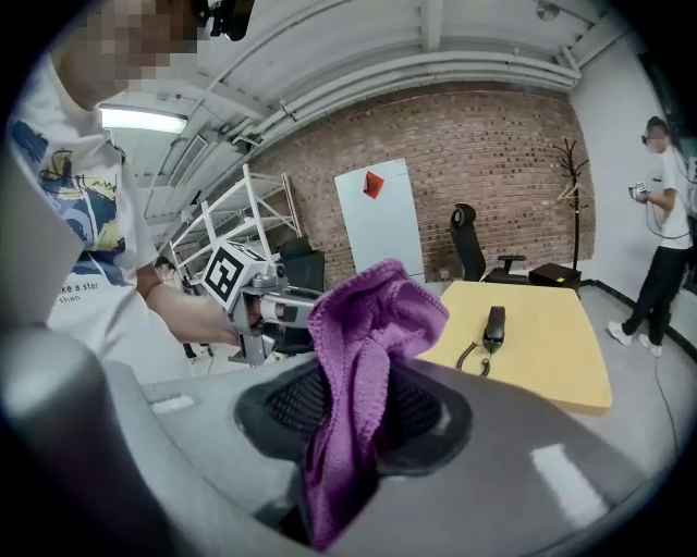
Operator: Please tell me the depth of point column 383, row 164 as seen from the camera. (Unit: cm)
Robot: Approximately 95.2 cm
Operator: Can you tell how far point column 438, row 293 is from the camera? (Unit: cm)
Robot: Approximately 170.1 cm
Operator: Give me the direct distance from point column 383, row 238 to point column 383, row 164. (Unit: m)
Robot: Approximately 0.503 m
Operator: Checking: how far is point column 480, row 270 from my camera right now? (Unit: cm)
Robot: Approximately 112.8 cm
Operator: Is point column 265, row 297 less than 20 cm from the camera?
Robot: Yes
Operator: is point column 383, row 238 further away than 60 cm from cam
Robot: Yes
